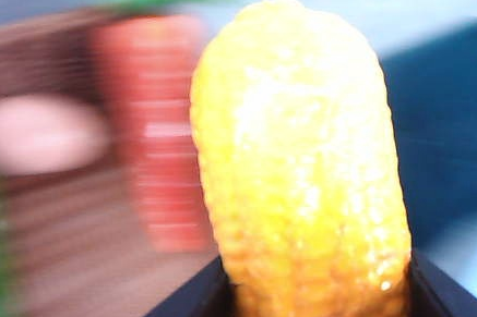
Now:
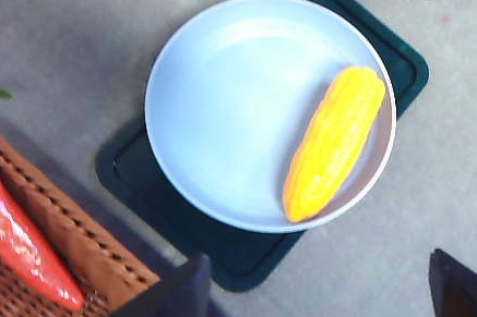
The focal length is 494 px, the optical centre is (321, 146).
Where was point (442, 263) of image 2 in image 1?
on the gripper
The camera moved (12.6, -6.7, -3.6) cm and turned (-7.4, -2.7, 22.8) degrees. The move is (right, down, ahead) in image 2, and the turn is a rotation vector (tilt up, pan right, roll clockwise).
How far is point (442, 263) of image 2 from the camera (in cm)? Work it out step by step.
Match in image 1: it moves with the camera, so can't triangulate
Estimated depth ≈ 11.2 cm
